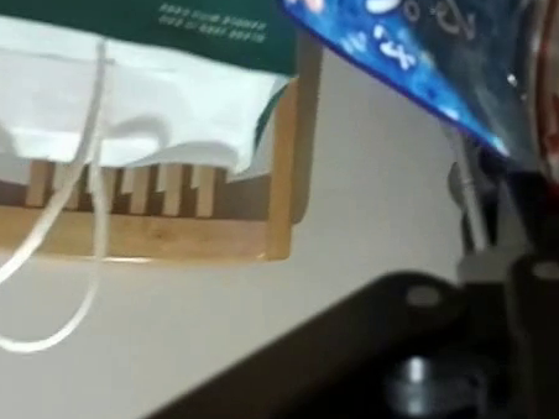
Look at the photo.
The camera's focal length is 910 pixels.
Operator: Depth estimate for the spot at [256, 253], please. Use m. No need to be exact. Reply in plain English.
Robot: Seen from the camera, the spot at [256, 253] lies at a depth of 1.4m.
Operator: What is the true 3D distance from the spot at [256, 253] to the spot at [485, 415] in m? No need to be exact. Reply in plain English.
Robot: As the crow flies, the spot at [256, 253] to the spot at [485, 415] is 1.3m.
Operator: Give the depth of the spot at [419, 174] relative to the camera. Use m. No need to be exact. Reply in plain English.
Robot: Judging by eye, the spot at [419, 174] is 1.5m from the camera.
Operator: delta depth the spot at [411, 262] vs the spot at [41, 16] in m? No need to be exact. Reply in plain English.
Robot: The spot at [411, 262] is farther from the camera than the spot at [41, 16] by 1.1m.
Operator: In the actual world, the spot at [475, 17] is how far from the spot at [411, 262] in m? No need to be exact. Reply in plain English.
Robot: Measured point to point, the spot at [475, 17] and the spot at [411, 262] are 1.4m apart.
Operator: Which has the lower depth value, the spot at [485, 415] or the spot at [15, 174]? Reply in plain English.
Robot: Comparing the spot at [485, 415] and the spot at [15, 174], the smaller distance from the camera belongs to the spot at [485, 415].
